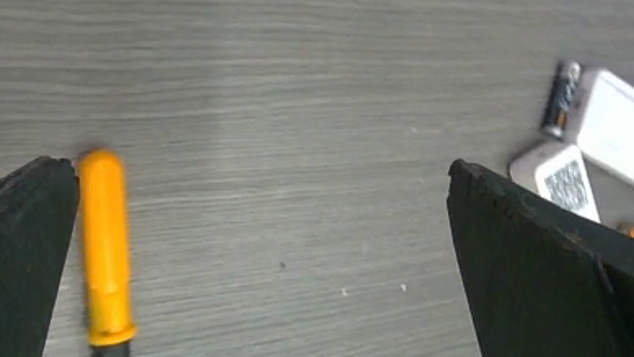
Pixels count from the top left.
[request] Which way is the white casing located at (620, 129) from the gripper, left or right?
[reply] right
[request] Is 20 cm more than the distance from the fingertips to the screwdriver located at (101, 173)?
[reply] yep
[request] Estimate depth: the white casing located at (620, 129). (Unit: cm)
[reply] 35.3 cm
